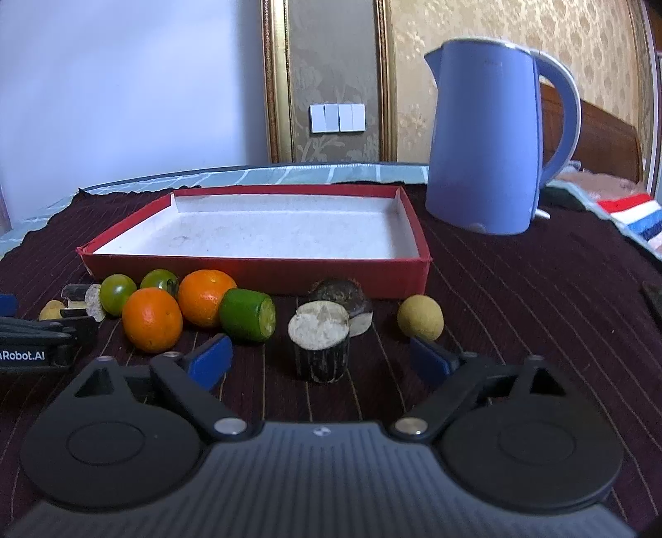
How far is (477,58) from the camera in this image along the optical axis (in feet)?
0.82

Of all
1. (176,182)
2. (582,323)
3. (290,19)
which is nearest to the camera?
(582,323)

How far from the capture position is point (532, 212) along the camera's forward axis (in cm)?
32.5

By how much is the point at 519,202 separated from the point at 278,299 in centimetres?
29.4

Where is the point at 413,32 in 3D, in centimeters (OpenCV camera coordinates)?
(31.9, -80.8, 81.8)

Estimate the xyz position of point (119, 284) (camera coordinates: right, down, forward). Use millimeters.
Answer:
(-162, 16, 208)

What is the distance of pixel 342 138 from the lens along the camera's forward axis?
0.92 m

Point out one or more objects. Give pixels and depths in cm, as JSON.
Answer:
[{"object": "red tray", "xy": [257, 271], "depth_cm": 21.9}, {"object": "blue electric kettle", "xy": [492, 137], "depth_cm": 28.0}]

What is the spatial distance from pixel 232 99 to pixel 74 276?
0.82 metres

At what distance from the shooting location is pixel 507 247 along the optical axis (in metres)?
0.29

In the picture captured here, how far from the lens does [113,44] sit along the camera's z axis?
0.69 meters

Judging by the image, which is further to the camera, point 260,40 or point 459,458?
point 260,40

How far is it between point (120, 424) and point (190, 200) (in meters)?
0.40

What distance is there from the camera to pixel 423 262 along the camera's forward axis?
0.660 ft

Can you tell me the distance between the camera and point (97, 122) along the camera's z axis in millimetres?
811

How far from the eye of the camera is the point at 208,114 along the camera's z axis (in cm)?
89.6

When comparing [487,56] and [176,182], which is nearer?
[487,56]

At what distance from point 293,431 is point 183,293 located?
16.4cm
